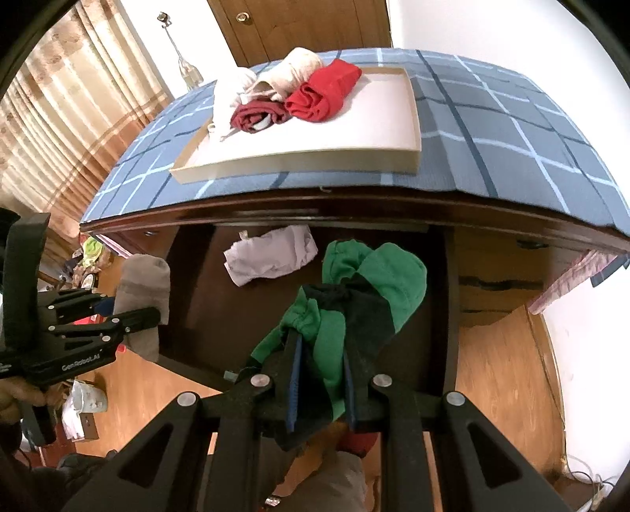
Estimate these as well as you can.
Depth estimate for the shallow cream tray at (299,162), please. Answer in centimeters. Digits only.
21.9
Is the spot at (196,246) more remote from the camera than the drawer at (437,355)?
Yep.
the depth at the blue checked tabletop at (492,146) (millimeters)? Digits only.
198
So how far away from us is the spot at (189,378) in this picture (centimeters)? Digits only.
23.1
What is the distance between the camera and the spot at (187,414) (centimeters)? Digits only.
5.7
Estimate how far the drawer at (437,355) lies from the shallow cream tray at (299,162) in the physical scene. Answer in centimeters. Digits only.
24.8
